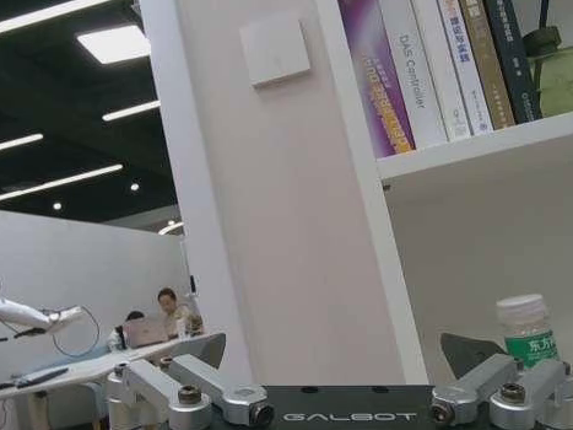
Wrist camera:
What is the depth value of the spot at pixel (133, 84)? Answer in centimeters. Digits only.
592.5
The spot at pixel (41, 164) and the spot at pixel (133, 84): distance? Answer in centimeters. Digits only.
202.2
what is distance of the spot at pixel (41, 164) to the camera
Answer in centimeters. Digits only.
686.8
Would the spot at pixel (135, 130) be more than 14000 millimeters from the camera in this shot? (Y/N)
N
